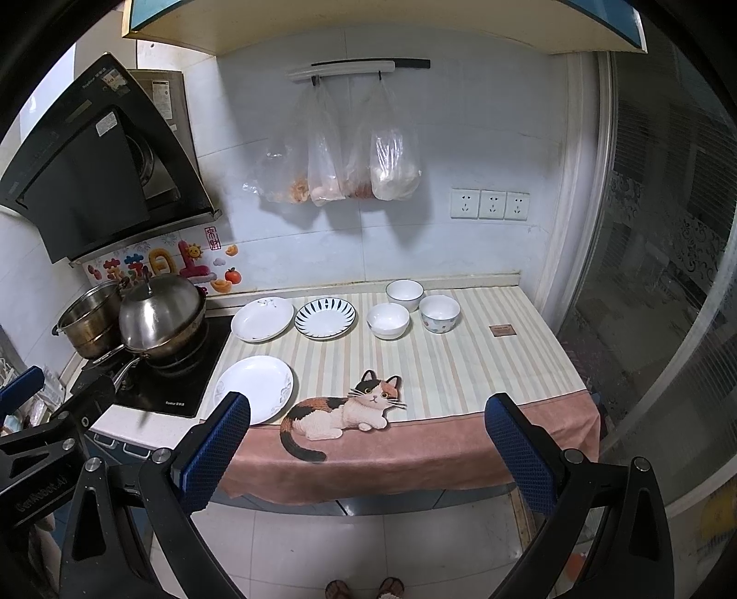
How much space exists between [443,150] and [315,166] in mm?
340

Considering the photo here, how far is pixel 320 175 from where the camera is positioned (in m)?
0.603

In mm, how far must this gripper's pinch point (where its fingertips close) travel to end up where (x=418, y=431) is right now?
475

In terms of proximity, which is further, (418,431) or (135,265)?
(135,265)

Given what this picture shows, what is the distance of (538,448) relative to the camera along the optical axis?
2.84 inches

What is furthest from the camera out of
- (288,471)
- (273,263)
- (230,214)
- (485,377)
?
(273,263)

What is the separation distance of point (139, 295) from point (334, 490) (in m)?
0.696

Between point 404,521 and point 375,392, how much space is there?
2.573 ft

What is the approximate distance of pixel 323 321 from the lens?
32.99 inches

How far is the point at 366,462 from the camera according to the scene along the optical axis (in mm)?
503

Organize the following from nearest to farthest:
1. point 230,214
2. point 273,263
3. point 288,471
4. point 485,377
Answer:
1. point 288,471
2. point 485,377
3. point 230,214
4. point 273,263

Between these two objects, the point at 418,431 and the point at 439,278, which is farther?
the point at 439,278

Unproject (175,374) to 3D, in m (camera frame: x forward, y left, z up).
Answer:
(0.674, 0.554, -0.170)

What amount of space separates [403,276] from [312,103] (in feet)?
1.922

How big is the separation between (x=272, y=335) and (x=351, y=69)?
28.74 inches

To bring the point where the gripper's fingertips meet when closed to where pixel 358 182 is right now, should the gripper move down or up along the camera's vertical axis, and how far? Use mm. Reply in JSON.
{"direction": "up", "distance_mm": 370}

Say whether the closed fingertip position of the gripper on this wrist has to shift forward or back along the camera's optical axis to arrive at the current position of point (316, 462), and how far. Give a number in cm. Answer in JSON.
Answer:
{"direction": "forward", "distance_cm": 37.5}

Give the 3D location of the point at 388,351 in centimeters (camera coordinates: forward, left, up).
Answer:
(73.1, -5.1, -9.3)

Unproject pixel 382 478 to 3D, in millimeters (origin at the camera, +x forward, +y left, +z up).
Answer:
(529, -30, -340)

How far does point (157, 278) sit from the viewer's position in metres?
0.638

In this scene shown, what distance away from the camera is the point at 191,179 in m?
0.552

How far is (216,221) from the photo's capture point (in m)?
0.746

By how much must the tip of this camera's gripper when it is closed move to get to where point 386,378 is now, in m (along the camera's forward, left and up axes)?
(0.534, -0.043, -0.110)

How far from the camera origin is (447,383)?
637 millimetres

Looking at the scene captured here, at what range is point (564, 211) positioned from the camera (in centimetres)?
63.8

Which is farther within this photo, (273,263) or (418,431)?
(273,263)

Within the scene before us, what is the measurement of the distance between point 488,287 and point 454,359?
14.53 inches
